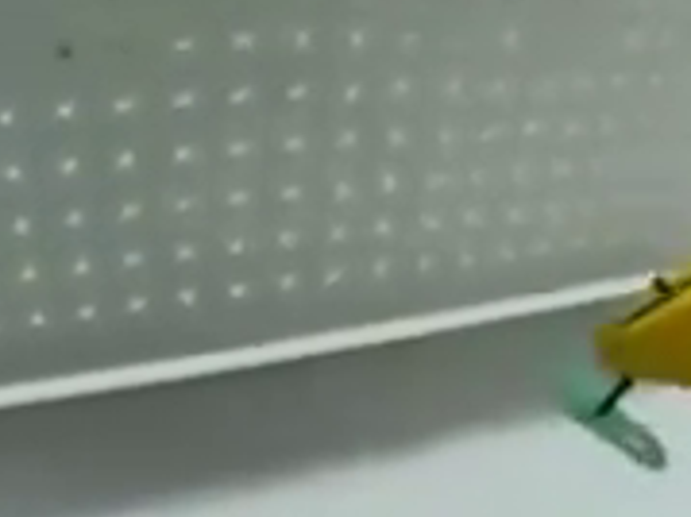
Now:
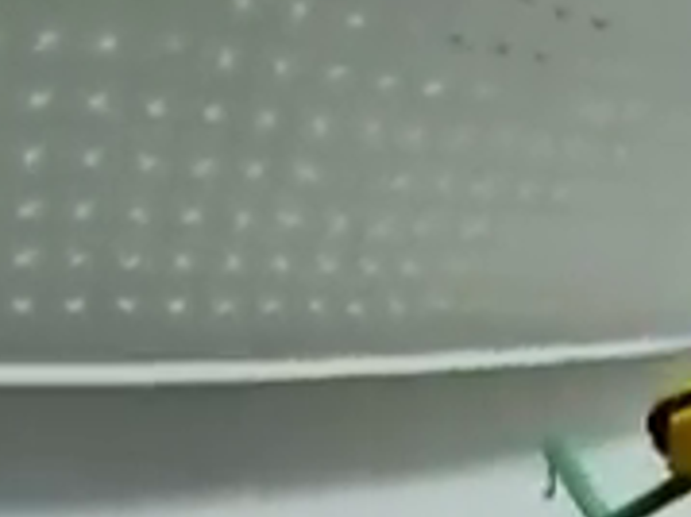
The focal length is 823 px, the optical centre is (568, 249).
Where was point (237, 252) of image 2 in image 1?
[340, 222]
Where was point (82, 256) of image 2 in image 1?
[189, 249]
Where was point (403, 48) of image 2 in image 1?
[469, 1]
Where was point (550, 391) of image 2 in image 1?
hidden
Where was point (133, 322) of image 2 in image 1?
[247, 305]
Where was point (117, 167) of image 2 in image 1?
[210, 158]
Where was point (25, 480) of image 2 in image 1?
[161, 474]
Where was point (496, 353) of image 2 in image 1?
[604, 286]
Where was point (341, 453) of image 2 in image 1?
[467, 402]
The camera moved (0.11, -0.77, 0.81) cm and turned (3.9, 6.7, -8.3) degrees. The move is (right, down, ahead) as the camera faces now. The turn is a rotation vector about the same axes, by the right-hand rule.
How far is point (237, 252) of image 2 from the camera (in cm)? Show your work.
Same point in image 1: (340, 222)
Lens distortion: too large to triangulate
Depth ≈ 37.4 cm
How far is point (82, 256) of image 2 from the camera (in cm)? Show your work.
Same point in image 1: (189, 249)
Lens distortion: too large to triangulate
Depth ≈ 32.6 cm
